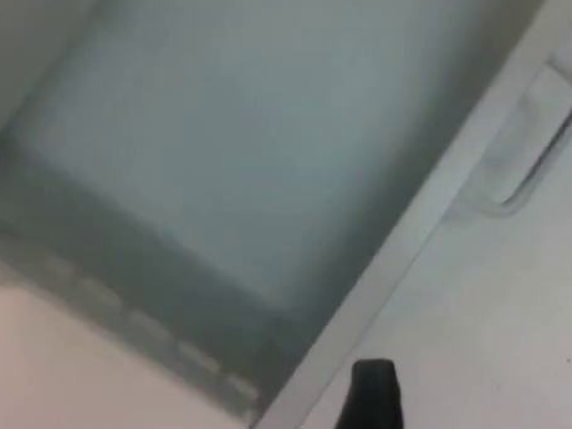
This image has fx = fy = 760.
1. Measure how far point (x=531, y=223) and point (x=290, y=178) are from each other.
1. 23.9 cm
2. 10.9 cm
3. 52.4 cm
2. 10.9 cm
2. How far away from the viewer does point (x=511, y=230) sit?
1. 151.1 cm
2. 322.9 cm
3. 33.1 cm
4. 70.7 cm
3. 33.1 cm
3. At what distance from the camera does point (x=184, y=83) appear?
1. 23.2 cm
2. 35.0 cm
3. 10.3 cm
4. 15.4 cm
2. 35.0 cm
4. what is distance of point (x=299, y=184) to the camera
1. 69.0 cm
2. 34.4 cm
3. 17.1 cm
2. 34.4 cm
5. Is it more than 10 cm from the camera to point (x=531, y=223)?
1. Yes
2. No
1. Yes
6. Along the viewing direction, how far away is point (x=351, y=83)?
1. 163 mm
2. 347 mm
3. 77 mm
2. 347 mm
